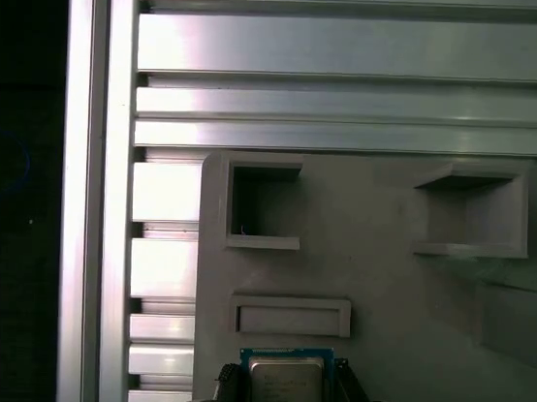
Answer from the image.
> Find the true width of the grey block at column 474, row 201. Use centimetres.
~4.7 cm
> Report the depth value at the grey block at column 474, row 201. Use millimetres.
~184 mm
